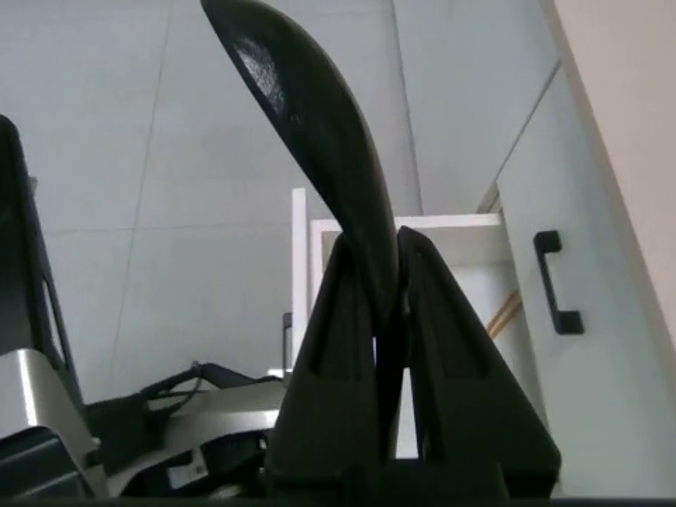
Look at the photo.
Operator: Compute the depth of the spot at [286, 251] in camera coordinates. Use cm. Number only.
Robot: 112.1
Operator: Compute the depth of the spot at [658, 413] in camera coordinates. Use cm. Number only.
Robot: 29.3
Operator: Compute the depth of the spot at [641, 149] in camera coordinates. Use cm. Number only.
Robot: 31.7
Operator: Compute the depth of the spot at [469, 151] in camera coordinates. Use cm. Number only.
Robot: 69.6
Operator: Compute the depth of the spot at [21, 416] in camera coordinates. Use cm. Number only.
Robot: 26.2
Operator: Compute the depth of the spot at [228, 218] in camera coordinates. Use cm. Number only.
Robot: 117.2
